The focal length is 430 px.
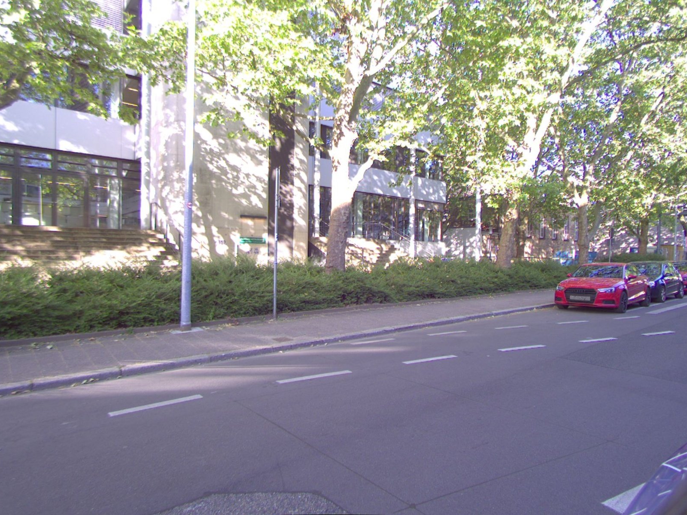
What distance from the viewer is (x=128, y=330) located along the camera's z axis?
7.43 meters

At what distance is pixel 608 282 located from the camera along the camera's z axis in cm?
1225

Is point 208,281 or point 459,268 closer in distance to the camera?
point 208,281

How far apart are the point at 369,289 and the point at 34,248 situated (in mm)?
9874

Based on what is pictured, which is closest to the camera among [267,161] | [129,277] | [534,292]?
[129,277]

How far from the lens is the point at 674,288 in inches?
641

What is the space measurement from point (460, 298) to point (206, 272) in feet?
27.7

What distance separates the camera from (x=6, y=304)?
21.4ft

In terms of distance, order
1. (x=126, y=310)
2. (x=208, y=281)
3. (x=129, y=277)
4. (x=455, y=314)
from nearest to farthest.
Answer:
1. (x=126, y=310)
2. (x=129, y=277)
3. (x=208, y=281)
4. (x=455, y=314)

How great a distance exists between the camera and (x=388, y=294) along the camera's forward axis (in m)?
12.0

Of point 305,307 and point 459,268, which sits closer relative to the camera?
point 305,307

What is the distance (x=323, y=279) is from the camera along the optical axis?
10892mm

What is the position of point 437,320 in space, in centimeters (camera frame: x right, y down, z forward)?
(218, 142, 1000)

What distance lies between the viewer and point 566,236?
5646 cm

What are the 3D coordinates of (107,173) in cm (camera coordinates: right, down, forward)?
(-1113, -384, 1981)

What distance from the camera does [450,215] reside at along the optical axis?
44525 millimetres

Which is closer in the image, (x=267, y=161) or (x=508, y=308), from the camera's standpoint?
(x=508, y=308)

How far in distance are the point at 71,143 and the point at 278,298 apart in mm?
14025

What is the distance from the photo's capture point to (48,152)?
17.7 meters

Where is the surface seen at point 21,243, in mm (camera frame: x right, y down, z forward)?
(-9500, -391, 12364)

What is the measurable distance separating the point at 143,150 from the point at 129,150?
397 centimetres

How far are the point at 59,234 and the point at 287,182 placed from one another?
9036 mm

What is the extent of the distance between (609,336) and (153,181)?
16.0 metres
